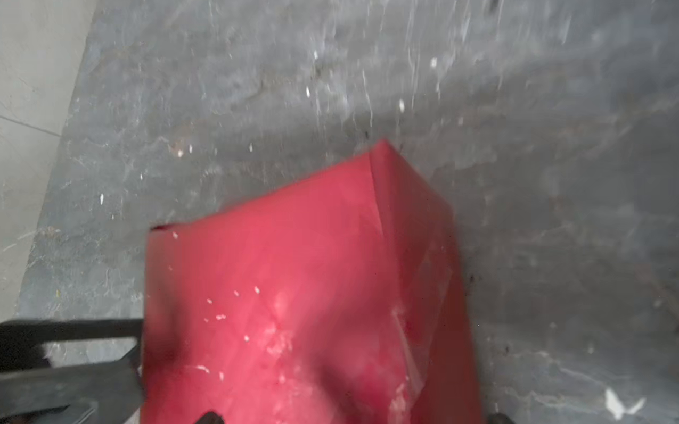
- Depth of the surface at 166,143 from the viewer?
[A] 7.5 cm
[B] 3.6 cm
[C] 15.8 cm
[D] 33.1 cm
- [D] 33.1 cm
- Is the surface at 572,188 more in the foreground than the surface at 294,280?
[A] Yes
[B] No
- [B] No
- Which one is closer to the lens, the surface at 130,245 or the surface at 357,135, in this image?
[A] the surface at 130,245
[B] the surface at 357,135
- [B] the surface at 357,135
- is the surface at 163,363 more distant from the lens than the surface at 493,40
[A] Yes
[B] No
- [B] No
